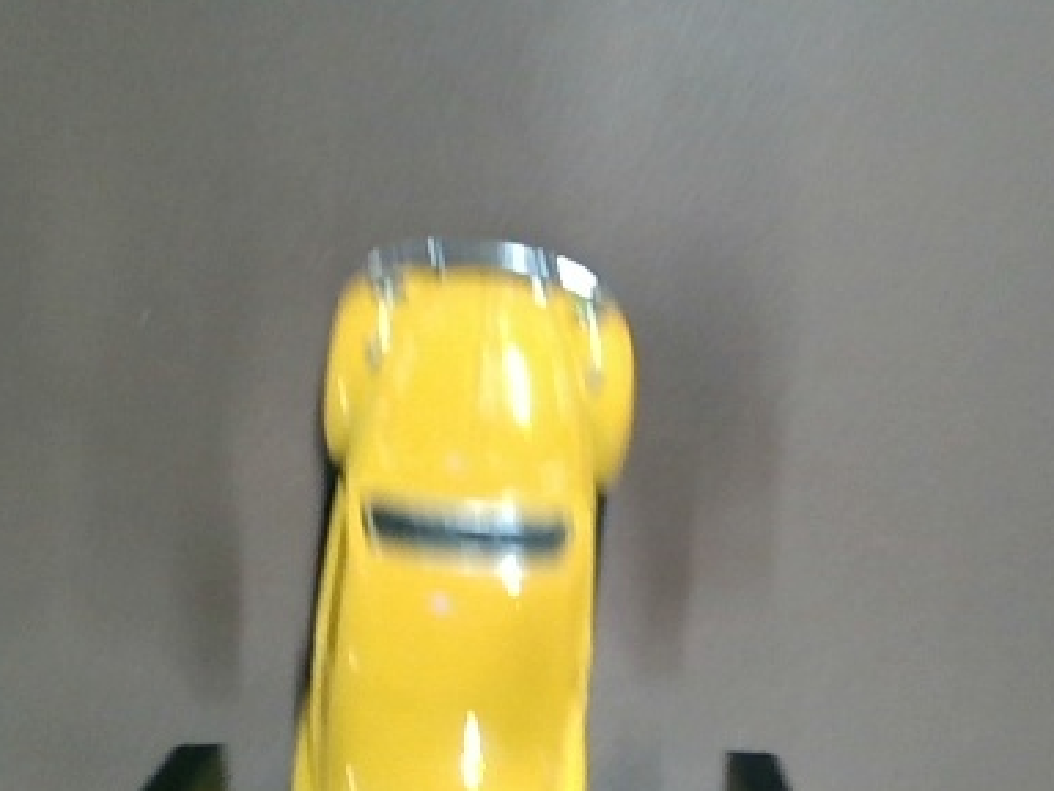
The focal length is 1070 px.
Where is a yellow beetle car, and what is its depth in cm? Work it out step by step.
Pixel: (476, 402)
Opposite edges: (319, 588), (590, 610)
Span in pixels = sqrt((590 - 319)^2 + (610 - 588)^2) = 272 px
Real span: about 3.8 cm
Depth = focal length * real span / span in pixels = 1070 * 3.8 / 272 = 14.9 cm
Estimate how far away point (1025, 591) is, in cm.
18.3
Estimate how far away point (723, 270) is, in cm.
17.6
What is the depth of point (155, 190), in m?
0.167
